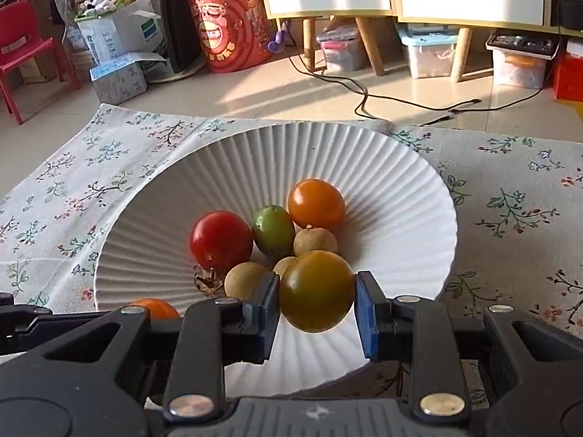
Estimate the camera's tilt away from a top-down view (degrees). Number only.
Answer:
48
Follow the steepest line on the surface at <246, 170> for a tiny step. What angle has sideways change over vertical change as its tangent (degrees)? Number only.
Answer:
63
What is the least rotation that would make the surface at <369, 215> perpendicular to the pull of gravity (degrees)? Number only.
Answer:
24
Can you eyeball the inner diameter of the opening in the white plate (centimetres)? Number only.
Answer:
19
